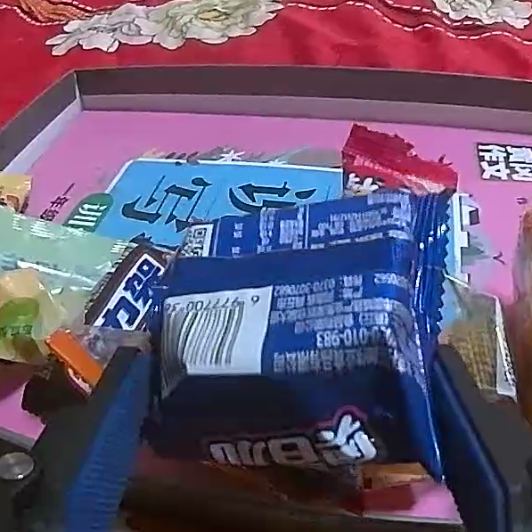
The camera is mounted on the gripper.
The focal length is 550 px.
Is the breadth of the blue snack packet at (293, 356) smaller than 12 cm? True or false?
true
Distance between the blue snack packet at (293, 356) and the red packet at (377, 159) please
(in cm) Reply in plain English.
Roughly 9.4 cm in a straight line.
